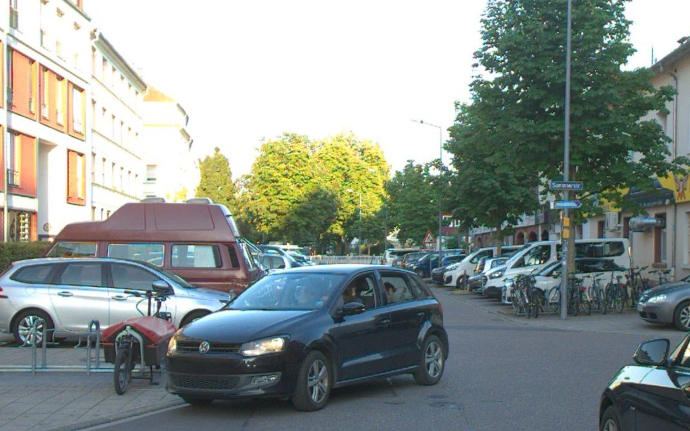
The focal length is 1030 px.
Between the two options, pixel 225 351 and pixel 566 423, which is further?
pixel 225 351

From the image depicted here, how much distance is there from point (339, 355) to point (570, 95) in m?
16.3

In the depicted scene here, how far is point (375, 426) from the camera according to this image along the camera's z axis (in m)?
9.21

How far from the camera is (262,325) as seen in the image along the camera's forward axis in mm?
10383

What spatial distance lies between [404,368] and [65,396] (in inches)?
149

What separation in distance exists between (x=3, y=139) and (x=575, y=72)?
28606mm

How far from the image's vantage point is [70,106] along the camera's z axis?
57.1 m

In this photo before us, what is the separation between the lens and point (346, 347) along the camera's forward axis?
424 inches

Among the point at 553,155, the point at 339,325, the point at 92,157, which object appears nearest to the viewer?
the point at 339,325

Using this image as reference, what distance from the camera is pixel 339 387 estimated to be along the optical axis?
34.9 ft

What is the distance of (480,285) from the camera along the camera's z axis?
3871cm

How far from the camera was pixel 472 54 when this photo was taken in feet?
95.0

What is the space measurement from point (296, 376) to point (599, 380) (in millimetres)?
4485

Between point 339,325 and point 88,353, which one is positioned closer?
point 339,325

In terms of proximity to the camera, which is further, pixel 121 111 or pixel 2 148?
pixel 121 111

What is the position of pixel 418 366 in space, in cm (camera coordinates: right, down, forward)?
(85, 167, 1189)

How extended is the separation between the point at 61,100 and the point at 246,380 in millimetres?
48413

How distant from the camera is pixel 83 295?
17.3 m

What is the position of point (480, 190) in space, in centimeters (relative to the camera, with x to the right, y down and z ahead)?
(559, -97, 4244)

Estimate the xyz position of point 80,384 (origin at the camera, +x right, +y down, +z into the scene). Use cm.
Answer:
(-319, 195, 1262)

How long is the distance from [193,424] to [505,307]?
21.7 metres

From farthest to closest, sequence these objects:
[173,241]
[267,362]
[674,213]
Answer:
[674,213] → [173,241] → [267,362]

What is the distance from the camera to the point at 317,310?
35.4 ft
